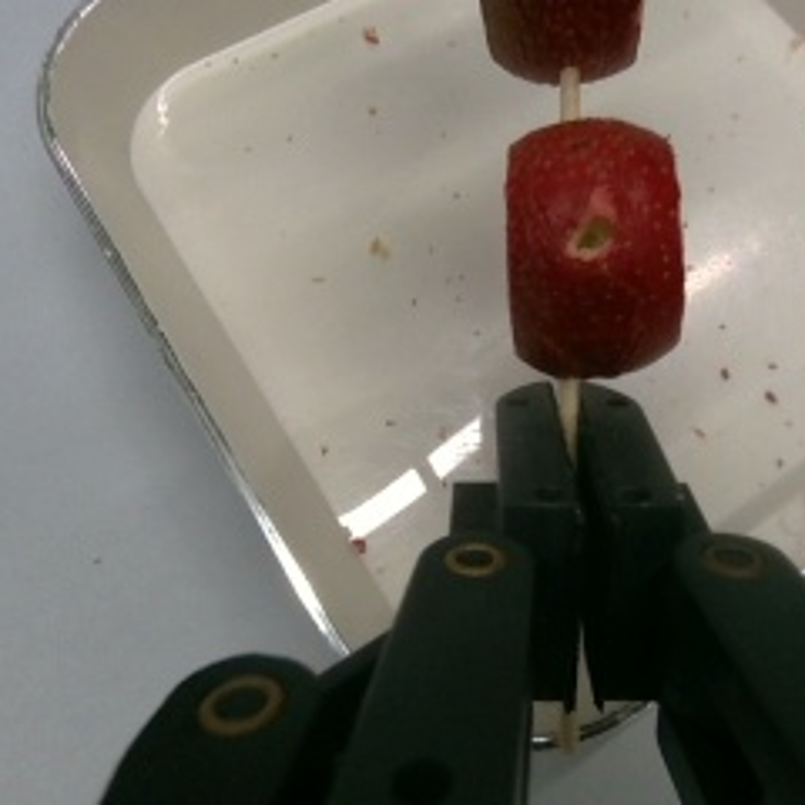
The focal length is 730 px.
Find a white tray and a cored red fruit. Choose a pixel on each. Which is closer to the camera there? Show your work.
White tray: at (280, 132), depth: about 14.1 cm
Cored red fruit: at (592, 182), depth: about 7.4 cm
Comparison: 7.4 < 14.1
Closer to the camera: cored red fruit
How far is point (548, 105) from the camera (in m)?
0.145
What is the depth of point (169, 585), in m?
0.117
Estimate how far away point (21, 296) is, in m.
0.131
